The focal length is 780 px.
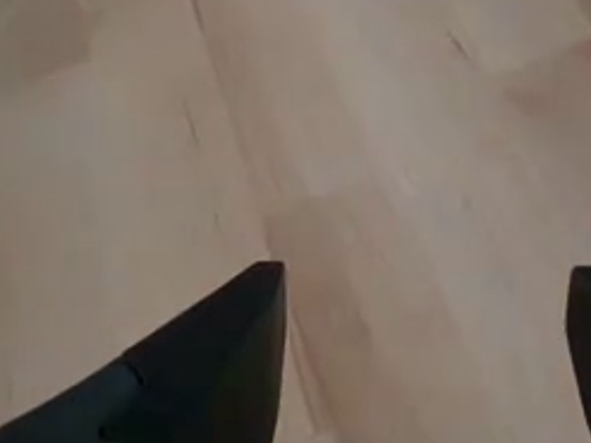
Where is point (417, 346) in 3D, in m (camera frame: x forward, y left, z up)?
(0.230, -0.036, -0.037)

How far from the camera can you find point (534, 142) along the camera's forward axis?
250mm

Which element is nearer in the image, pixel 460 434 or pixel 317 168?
pixel 460 434

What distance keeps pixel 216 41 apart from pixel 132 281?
10.2 centimetres

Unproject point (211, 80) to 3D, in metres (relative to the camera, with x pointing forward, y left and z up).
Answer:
(0.299, 0.032, 0.054)

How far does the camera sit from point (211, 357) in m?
0.077

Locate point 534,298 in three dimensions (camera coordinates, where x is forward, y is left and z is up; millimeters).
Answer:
(227, -71, -23)

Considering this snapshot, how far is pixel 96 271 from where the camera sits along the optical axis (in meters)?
0.272

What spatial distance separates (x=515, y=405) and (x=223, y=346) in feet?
0.515

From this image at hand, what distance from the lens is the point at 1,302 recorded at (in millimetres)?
276

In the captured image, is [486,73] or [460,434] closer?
[460,434]

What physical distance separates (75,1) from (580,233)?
23.3cm

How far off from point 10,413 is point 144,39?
0.150 m

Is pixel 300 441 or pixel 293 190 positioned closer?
pixel 300 441

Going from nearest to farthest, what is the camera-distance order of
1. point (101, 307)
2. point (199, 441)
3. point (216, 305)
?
point (199, 441)
point (216, 305)
point (101, 307)

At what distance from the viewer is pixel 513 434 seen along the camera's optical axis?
21.2 cm

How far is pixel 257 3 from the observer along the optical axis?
311 millimetres

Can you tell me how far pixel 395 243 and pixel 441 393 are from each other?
0.050 metres

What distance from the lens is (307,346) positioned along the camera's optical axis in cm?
23.9

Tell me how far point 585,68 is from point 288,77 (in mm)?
107

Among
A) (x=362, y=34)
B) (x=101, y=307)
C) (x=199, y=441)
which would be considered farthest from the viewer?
(x=362, y=34)

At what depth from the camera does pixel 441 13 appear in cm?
28.5

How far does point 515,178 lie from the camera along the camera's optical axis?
24.6cm
